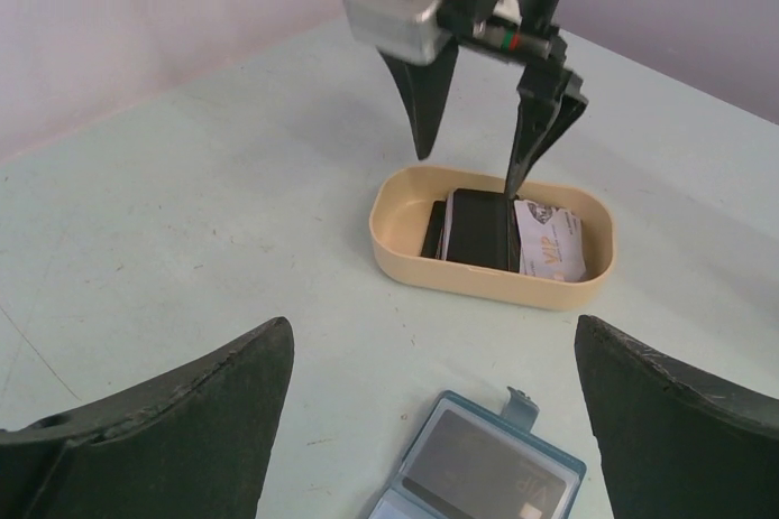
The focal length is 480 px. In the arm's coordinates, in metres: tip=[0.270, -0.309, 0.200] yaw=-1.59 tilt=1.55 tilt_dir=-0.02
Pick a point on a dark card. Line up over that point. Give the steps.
Dark card: pixel (474, 478)
Where the gripper would land: (427, 484)
Gap right in the image ≈ 0.029 m
Gap up in the image ≈ 0.003 m
Image right, in the arm's axes = (cos(yaw), sin(yaw)) = (cos(-1.59), sin(-1.59)) = (-0.019, -1.000)
Image up, in the arm's axes = (-sin(yaw), cos(yaw)) = (1.000, -0.019)
Move = gap right · image right + gap up · image up = 0.029 · (-0.019, -1.000) + 0.003 · (1.000, -0.019) = (0.002, -0.029) m
New position = tip + move = (0.270, -0.309) + (0.002, -0.029) = (0.272, -0.338) m
Length of the move = √(0.002² + (-0.029)²) = 0.029 m
Lined up to begin with (within 0.02 m)? 0.029 ≥ 0.02, so no
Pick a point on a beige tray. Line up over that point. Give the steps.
Beige tray: pixel (421, 184)
Where the gripper would land: (427, 484)
Gap right in the image ≈ -0.008 m
Gap up in the image ≈ 0.243 m
Image right, in the arm's axes = (cos(yaw), sin(yaw)) = (cos(-1.59), sin(-1.59)) = (-0.019, -1.000)
Image up, in the arm's axes = (-sin(yaw), cos(yaw)) = (1.000, -0.019)
Move = gap right · image right + gap up · image up = -0.008 · (-0.019, -1.000) + 0.243 · (1.000, -0.019) = (0.243, 0.003) m
New position = tip + move = (0.270, -0.309) + (0.243, 0.003) = (0.513, -0.306) m
Length of the move = √(0.243² + 0.003²) = 0.243 m
Lined up to begin with (within 0.02 m)? 0.243 ≥ 0.02, so no
